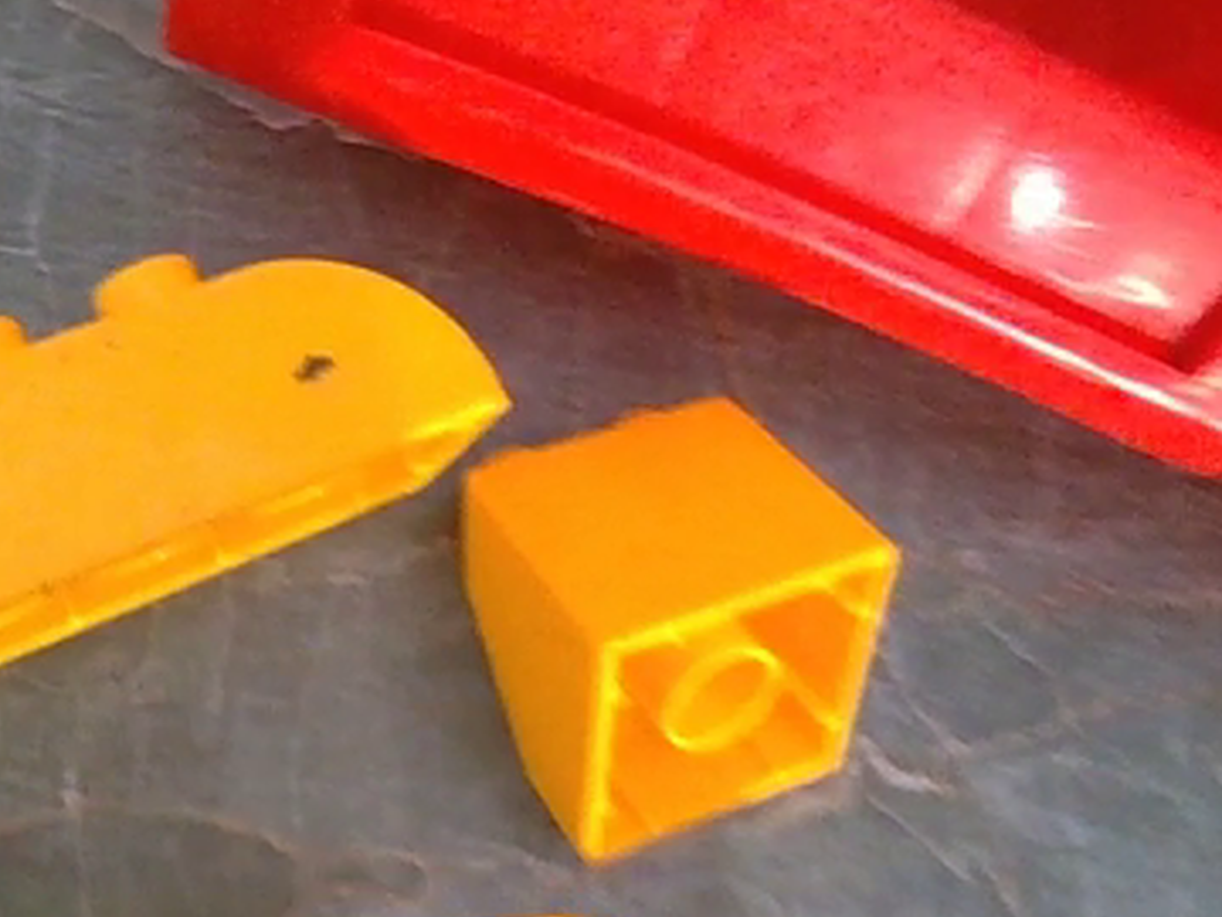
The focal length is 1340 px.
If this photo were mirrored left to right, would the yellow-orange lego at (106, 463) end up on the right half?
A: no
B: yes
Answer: B
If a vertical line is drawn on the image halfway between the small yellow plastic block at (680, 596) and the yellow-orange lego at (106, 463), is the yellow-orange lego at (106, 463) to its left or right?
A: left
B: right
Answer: A
